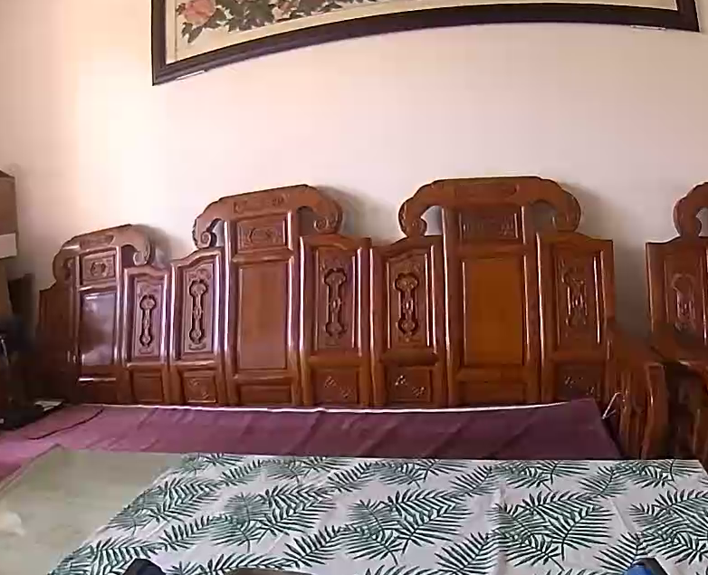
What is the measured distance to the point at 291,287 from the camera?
1.731 m

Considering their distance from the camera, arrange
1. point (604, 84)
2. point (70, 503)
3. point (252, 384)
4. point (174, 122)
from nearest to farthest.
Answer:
point (70, 503)
point (604, 84)
point (252, 384)
point (174, 122)

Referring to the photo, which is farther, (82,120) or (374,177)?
(82,120)

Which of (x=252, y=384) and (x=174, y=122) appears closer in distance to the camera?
(x=252, y=384)

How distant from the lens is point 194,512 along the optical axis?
805 mm

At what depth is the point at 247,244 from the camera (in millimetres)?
1794

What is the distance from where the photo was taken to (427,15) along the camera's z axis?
1590 mm

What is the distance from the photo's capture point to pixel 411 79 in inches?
64.64

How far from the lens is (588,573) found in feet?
1.800

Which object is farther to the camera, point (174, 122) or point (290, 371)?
point (174, 122)

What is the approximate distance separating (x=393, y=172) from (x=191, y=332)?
83.7 cm

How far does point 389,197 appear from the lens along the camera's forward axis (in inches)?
66.84

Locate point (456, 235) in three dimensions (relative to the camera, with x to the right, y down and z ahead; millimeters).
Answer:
(293, -154, 1598)

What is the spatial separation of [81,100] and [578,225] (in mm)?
1896

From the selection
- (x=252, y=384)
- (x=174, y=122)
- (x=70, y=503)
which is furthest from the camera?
(x=174, y=122)

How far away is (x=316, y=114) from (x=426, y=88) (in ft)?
1.162

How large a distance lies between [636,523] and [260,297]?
1.347 m

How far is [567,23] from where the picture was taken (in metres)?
1.474

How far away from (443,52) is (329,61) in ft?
1.177

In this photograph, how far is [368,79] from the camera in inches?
66.11

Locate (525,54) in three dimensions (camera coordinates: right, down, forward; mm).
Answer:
(492, -727, 1536)

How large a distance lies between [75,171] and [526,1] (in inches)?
68.33

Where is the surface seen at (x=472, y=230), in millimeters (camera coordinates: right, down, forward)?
(336, -171, 1587)
